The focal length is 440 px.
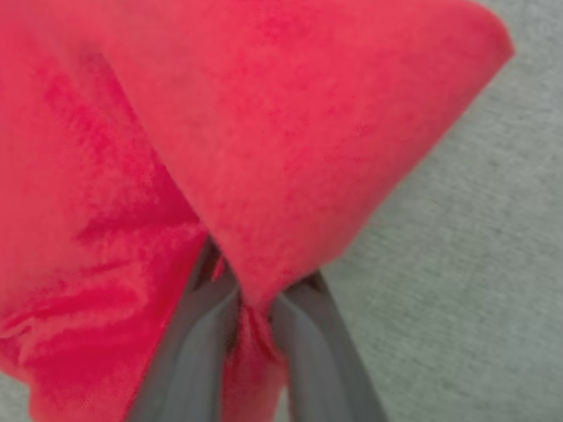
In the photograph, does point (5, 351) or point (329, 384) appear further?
point (5, 351)

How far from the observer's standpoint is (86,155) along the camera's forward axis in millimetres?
119

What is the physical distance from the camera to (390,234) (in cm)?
14.1

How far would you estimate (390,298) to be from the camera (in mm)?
140

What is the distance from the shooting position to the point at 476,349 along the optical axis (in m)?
0.138

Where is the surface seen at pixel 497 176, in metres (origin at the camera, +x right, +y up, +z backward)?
(0.068, 0.011, -0.143)

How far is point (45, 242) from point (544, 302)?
149 mm

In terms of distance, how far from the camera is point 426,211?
142 mm

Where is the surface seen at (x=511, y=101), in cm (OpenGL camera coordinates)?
(7.5, 3.6, -14.6)

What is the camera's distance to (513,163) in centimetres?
14.4

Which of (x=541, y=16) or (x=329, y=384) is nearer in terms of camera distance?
(x=329, y=384)

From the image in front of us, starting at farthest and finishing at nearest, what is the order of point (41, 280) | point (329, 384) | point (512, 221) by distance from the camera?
point (512, 221), point (41, 280), point (329, 384)

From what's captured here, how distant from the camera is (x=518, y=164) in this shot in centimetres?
14.4

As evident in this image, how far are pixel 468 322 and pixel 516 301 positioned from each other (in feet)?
0.052

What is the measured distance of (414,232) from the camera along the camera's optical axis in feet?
0.463

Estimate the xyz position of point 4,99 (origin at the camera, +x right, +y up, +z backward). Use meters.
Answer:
(-0.085, 0.034, -0.126)

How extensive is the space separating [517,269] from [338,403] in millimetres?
102

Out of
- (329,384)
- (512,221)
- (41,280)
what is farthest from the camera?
(512,221)

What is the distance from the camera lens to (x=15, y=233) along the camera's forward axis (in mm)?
122

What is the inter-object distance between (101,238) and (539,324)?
0.434 feet

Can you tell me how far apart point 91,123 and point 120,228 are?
31mm

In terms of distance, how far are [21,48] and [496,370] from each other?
174 mm
